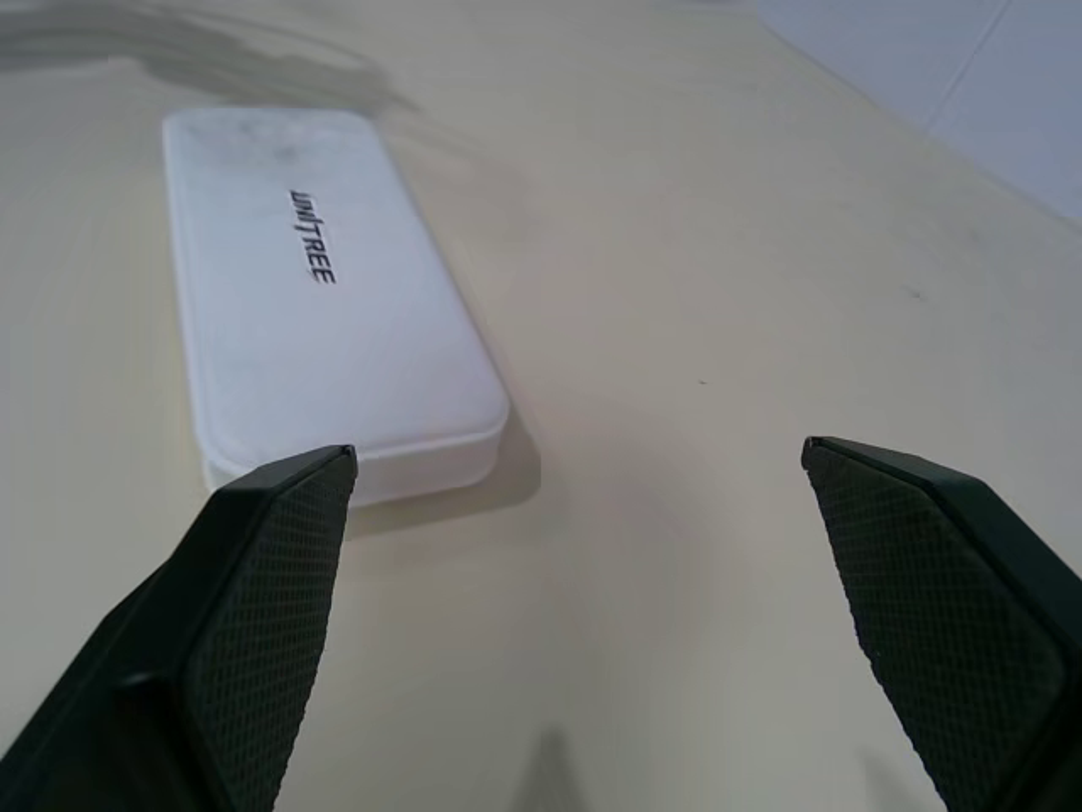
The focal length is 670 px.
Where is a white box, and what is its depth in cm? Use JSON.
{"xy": [328, 329], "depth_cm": 19.1}
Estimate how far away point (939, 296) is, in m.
0.358
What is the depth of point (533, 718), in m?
0.152
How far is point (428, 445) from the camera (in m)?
0.173
